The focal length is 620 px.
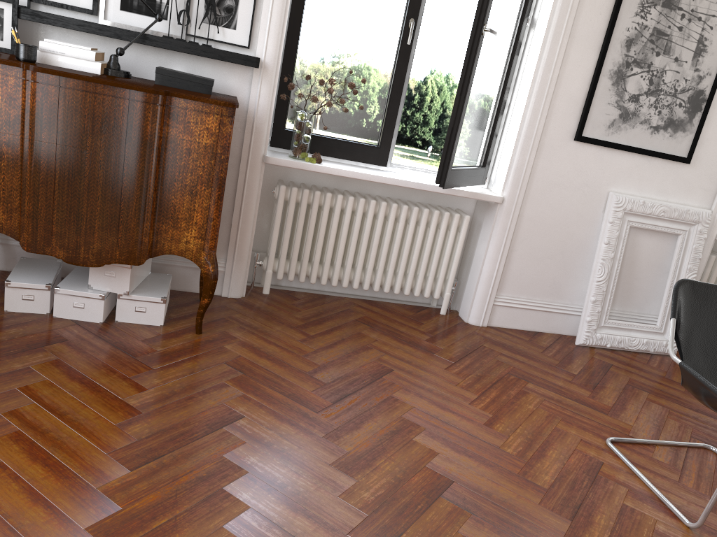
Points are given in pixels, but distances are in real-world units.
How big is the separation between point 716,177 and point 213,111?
11.3 ft

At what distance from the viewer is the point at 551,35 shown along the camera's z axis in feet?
12.2

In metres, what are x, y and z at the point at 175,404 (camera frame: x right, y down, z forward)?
(-0.76, 0.51, 2.59)

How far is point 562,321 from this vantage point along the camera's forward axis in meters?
4.44

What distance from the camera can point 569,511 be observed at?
2.43 meters

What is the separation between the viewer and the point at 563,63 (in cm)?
381

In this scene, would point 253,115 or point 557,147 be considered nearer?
point 253,115

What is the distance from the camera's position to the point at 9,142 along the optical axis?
2773 mm

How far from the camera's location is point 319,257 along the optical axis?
159 inches

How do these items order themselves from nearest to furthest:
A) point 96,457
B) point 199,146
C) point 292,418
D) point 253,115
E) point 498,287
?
point 96,457 < point 292,418 < point 199,146 < point 253,115 < point 498,287

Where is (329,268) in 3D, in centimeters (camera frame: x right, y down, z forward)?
(-19, -9, 409)

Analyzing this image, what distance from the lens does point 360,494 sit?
2268 millimetres

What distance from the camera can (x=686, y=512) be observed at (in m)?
2.59

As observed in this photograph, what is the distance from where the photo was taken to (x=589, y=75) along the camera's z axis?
3872 millimetres

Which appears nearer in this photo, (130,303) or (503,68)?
(130,303)

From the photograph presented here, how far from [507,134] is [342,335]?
1708 mm

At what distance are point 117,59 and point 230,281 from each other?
1394mm

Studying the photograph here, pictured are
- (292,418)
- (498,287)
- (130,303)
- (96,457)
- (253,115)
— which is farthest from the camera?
(498,287)

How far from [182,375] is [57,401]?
1.78 feet

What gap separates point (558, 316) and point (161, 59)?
3072 millimetres

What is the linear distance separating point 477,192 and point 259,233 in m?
1.47

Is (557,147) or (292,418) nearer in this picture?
(292,418)

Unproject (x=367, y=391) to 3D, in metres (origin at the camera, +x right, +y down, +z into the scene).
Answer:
(0.04, 0.54, 3.05)
